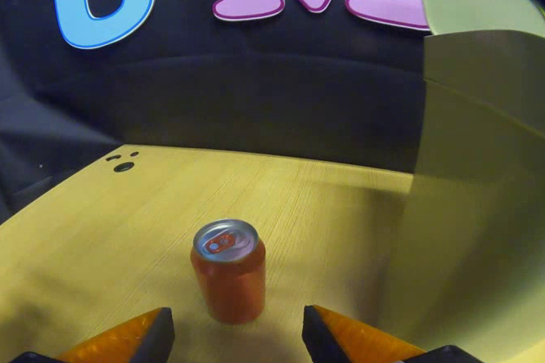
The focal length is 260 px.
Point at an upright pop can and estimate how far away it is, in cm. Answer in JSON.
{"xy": [228, 272], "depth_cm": 19.4}
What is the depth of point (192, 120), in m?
0.548
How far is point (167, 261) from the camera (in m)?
0.334
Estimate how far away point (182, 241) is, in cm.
36.6
